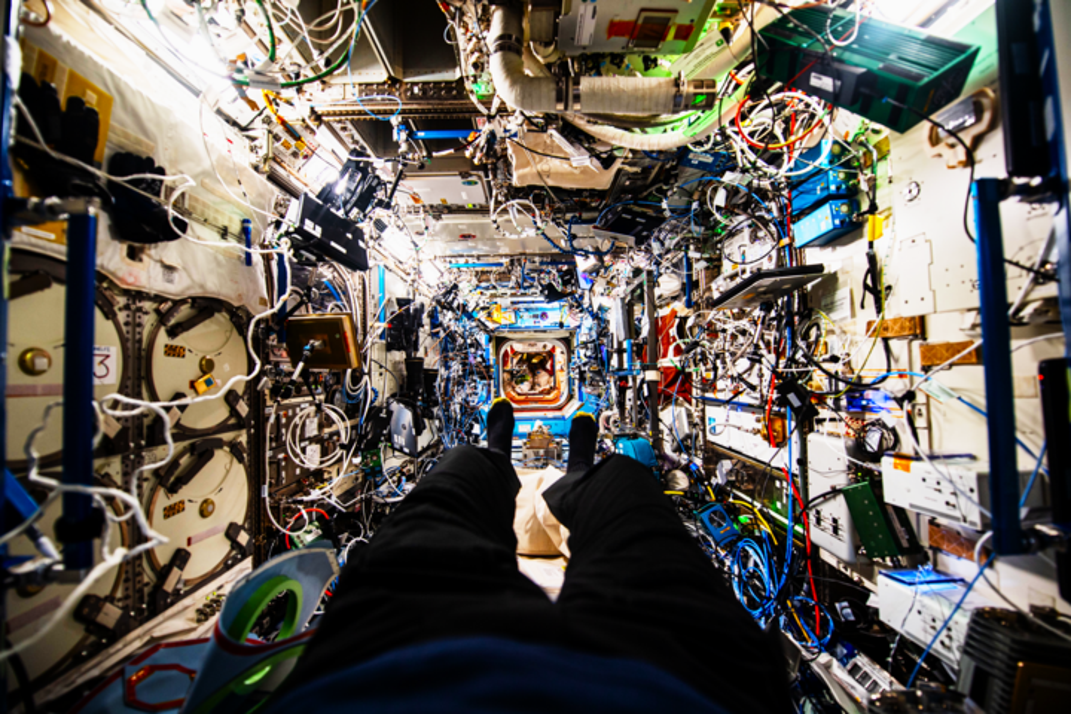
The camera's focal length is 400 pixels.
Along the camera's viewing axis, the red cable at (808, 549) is one hundred eleven centimetres out.
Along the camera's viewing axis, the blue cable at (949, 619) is seventy-seven centimetres out.
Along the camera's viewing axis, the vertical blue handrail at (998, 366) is fifty-nine centimetres out.
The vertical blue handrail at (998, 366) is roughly four centimetres across.
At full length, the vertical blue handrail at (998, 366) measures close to fifty-five centimetres.
